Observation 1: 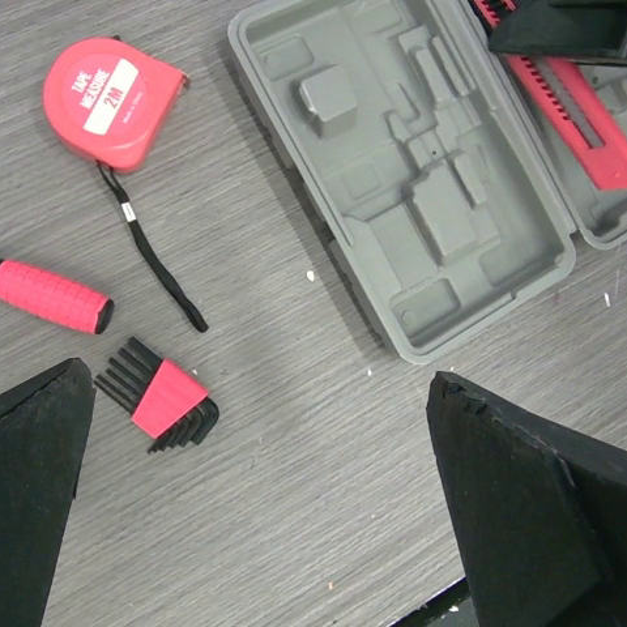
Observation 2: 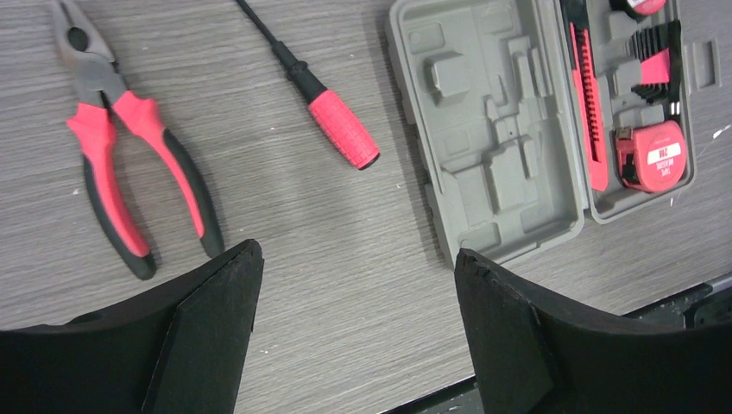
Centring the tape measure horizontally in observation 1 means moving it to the right.
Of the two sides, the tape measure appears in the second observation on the right.
